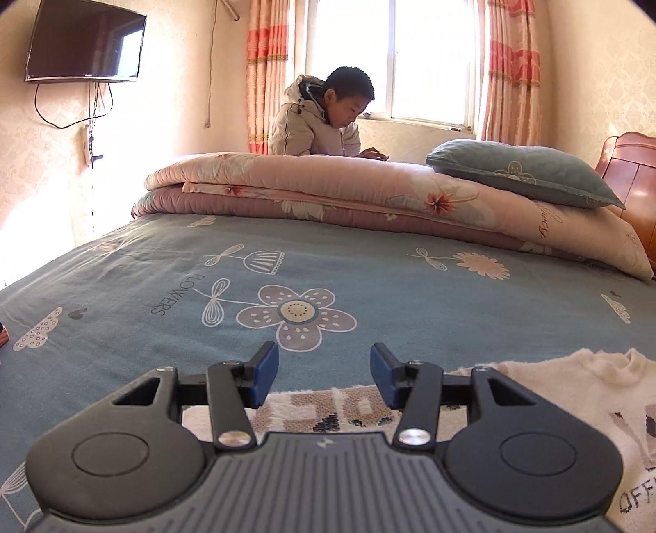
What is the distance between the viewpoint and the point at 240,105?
2.197 metres

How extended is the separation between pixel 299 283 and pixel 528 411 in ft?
1.602

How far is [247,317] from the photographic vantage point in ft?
1.444

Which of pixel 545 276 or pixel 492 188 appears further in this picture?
pixel 492 188

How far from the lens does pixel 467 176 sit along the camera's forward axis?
0.834m

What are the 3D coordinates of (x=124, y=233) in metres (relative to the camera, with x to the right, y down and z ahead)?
(-0.621, -0.132, 0.796)

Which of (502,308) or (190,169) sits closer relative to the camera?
(502,308)

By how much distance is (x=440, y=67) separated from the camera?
1899 mm

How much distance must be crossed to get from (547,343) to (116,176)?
1.840 metres

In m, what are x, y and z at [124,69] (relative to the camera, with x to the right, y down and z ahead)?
(-1.039, -1.071, 1.048)

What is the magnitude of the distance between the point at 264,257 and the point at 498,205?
2.073ft

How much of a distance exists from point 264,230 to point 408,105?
6.525ft

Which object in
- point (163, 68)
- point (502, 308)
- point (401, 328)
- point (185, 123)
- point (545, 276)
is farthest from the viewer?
point (185, 123)

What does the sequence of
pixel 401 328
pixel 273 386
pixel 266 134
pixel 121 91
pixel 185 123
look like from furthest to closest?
pixel 266 134 → pixel 185 123 → pixel 121 91 → pixel 401 328 → pixel 273 386

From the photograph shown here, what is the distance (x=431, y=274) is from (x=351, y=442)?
57.8 cm

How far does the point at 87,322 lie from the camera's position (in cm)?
38.3

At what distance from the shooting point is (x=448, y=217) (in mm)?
774

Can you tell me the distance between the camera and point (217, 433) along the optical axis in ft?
0.201

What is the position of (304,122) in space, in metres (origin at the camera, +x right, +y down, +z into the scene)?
(-0.077, -0.594, 1.072)

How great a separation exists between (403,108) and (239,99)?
1346 mm

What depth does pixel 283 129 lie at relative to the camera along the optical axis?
1.074 m

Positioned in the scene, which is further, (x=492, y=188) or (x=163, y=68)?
(x=163, y=68)

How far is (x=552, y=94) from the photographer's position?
5.279 ft
